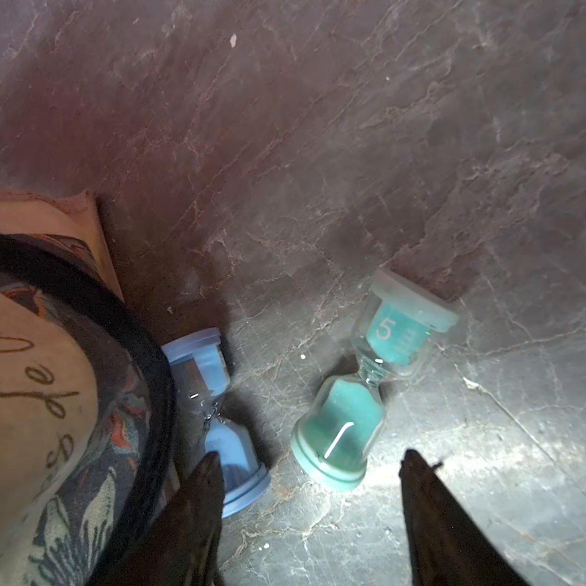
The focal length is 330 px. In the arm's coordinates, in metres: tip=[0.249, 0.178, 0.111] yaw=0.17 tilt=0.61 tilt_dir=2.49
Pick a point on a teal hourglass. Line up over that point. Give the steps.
Teal hourglass: pixel (366, 387)
Where the gripper would land: (384, 381)
Offset right in the image ≈ -0.006 m
Offset up in the image ≈ -0.001 m
Image right, in the arm's axes = (cos(yaw), sin(yaw)) = (cos(0.17), sin(0.17)) = (0.986, 0.169)
Image up, in the arm's axes = (-sin(yaw), cos(yaw)) = (-0.169, 0.986)
Move = offset right × image right + offset up × image up = -0.006 × (0.986, 0.169) + (-0.001) × (-0.169, 0.986) = (-0.006, -0.002) m
New position = tip + move = (0.249, 0.178) + (-0.006, -0.002) = (0.243, 0.176) m
Distance to move = √((-0.006)² + (-0.002)²) = 0.006 m
Lined up before the move (within 0.02 m)? 0.006 < 0.02, so yes
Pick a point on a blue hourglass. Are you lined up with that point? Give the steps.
Blue hourglass: pixel (232, 451)
Where the gripper would land: (384, 381)
Offset right in the image ≈ -0.087 m
Offset up in the image ≈ -0.048 m
Image right, in the arm's axes = (cos(yaw), sin(yaw)) = (cos(0.17), sin(0.17)) = (0.986, 0.169)
Image up, in the arm's axes = (-sin(yaw), cos(yaw)) = (-0.169, 0.986)
Move = offset right × image right + offset up × image up = -0.087 × (0.986, 0.169) + (-0.048) × (-0.169, 0.986) = (-0.078, -0.062) m
New position = tip + move = (0.249, 0.178) + (-0.078, -0.062) = (0.171, 0.116) m
Distance to move = √((-0.078)² + (-0.062)²) = 0.100 m
Lined up (within 0.02 m)? 0.100 ≥ 0.02, so no
